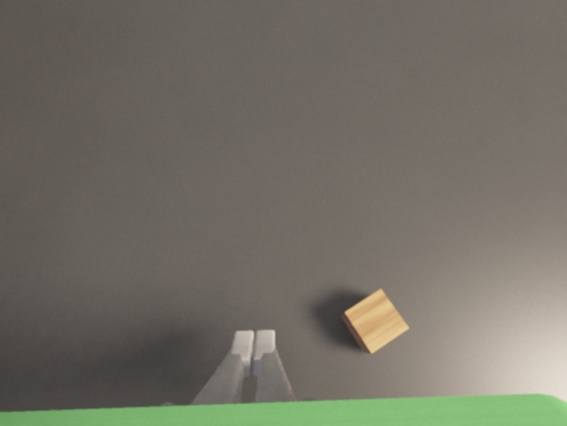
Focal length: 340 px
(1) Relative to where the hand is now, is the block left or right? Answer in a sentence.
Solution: To bring the tool in line with the block, nudge it right.
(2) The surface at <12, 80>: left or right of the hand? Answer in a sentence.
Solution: For alignment with the surface at <12, 80>, the direction of travel is left.
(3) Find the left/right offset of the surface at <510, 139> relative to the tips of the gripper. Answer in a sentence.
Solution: Compared with the fingertips, the surface at <510, 139> sits off to the side by 17 centimetres right.
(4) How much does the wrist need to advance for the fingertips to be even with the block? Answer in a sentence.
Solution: Moving straight along its axis, the tool tip reaches the level of the block after 2 centimetres.
